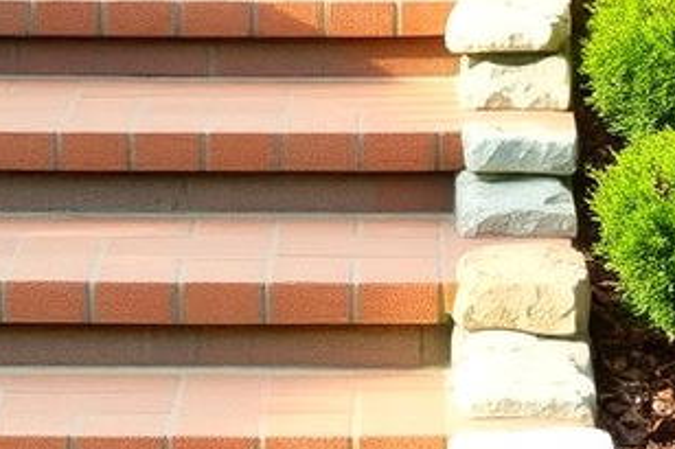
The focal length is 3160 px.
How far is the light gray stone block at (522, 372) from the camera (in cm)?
593.6
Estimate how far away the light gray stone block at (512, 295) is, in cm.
618.0
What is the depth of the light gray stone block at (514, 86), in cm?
698.0
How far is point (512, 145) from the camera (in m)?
6.695
